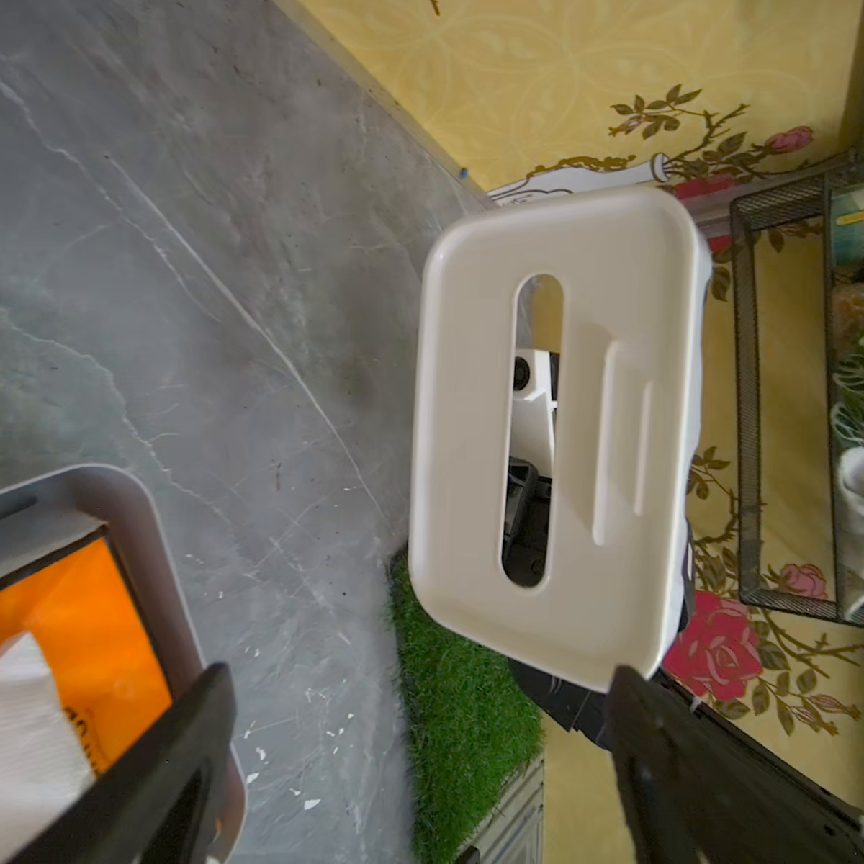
How far does the hand have to reach forward to get level with the tub at x=137, y=509?
Answer:
0.101 m
gripper has to go right for the tub at x=137, y=509? Write 1 for yes and 0 for no.
Answer:
0
